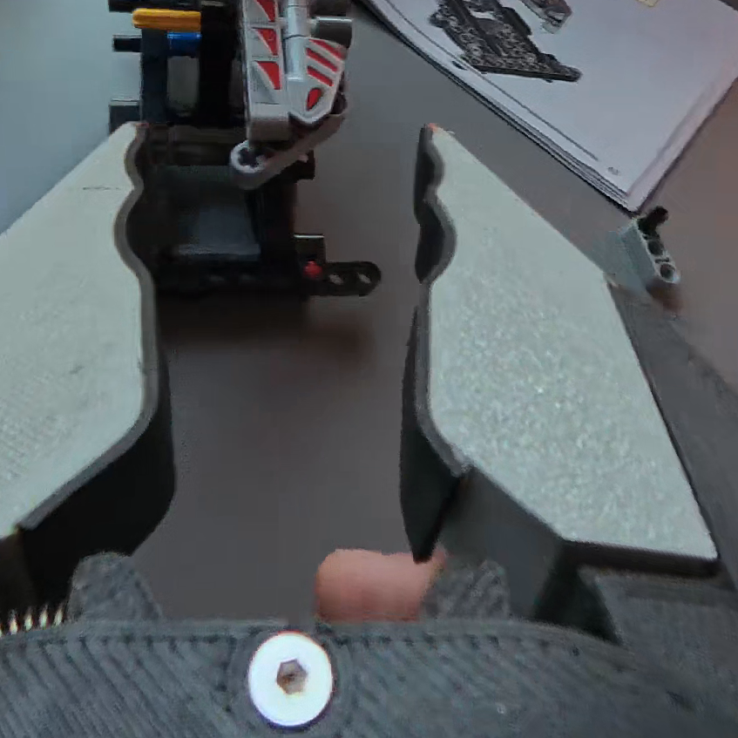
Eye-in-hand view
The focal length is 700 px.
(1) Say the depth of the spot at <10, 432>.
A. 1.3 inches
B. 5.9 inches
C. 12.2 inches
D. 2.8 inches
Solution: D
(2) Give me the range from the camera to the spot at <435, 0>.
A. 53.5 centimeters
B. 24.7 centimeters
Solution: B
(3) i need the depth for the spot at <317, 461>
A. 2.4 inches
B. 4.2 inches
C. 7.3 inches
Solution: C
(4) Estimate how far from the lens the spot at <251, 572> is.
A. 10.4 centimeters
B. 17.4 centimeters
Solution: B
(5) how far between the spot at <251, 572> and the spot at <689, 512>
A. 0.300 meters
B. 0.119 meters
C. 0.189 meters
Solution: B
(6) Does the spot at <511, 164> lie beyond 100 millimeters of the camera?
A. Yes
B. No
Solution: A
